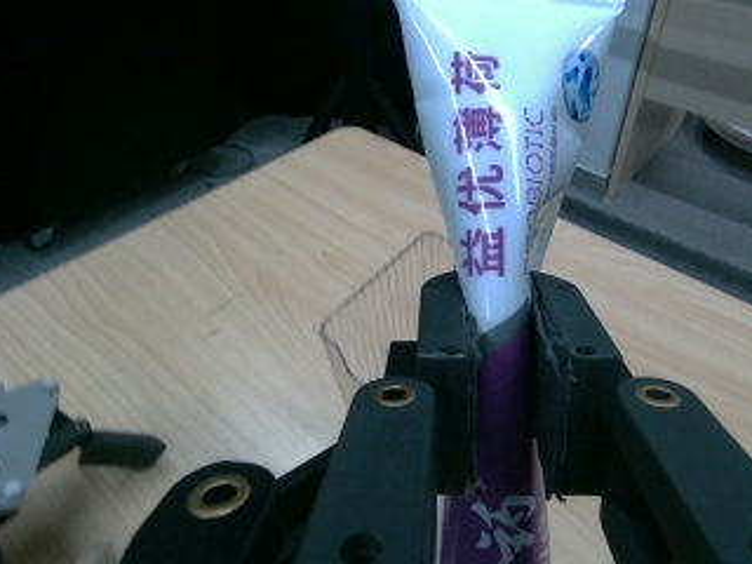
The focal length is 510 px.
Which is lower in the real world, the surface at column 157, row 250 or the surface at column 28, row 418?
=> the surface at column 157, row 250
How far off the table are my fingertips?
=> 220 millimeters
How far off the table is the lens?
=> 304 millimeters
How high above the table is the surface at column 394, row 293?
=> 97 millimeters
